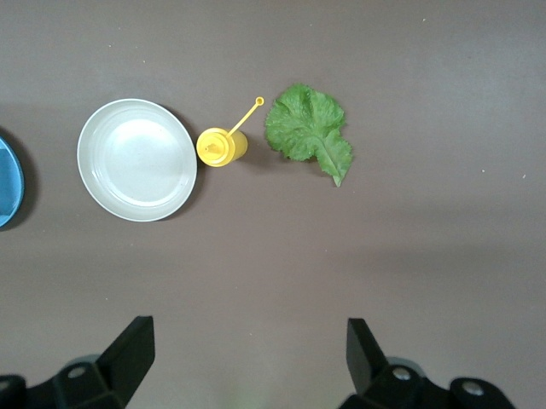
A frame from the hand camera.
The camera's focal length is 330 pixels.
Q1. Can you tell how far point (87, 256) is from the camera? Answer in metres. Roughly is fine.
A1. Approximately 0.60 metres

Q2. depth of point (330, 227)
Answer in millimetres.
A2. Approximately 558 millimetres

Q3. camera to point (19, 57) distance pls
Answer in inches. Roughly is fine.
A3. Approximately 21 inches

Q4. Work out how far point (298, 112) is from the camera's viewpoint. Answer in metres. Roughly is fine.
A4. Approximately 0.51 metres

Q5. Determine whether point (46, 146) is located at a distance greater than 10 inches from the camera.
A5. Yes

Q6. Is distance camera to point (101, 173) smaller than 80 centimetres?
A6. Yes

